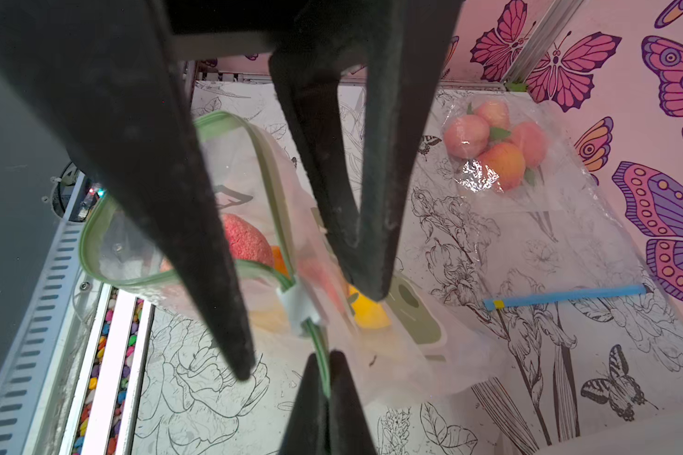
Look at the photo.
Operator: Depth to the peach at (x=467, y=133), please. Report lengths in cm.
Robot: 51.6cm
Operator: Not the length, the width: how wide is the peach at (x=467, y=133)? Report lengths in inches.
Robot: 2.7in
